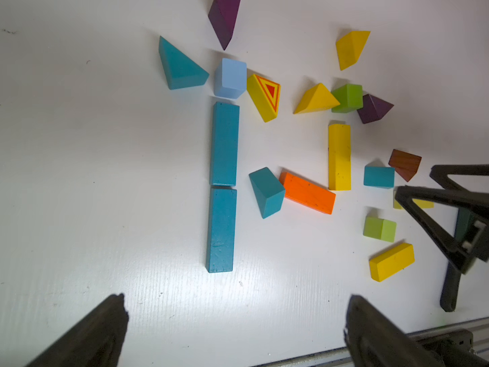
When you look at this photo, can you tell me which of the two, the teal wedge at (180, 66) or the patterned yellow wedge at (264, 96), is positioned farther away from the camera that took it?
patterned yellow wedge
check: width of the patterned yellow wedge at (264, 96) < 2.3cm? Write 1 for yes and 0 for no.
0
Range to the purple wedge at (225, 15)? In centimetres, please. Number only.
24.6
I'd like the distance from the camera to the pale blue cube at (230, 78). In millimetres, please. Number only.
247
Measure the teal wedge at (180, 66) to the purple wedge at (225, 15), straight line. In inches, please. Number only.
3.1
